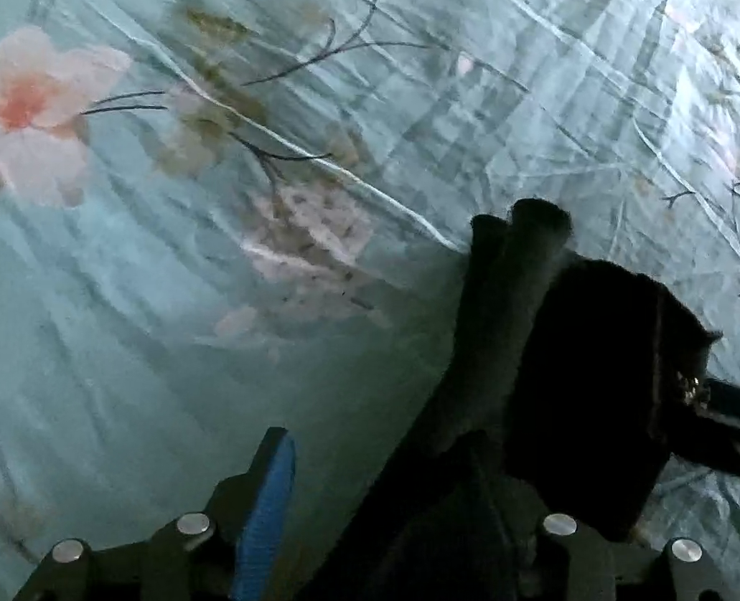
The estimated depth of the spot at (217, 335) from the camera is 0.162 metres.
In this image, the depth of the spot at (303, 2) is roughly 0.193 metres.
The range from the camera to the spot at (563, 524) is 0.071 metres.
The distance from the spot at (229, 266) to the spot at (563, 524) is 0.145 metres.
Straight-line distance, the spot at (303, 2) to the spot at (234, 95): 0.070 metres.
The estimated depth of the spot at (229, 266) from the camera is 0.168 metres.
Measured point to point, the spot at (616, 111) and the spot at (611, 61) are 0.043 metres apart.
